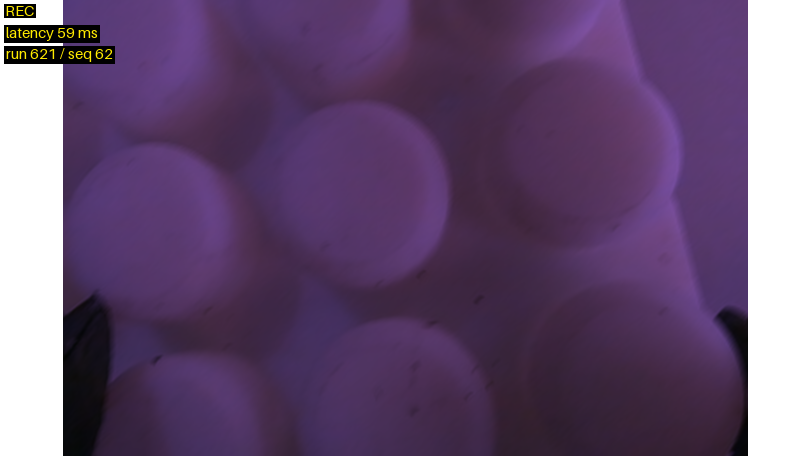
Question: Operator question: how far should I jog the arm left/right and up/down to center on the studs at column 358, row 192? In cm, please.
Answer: left 0.7, then up 2.2

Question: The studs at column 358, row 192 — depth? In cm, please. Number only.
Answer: 9.4

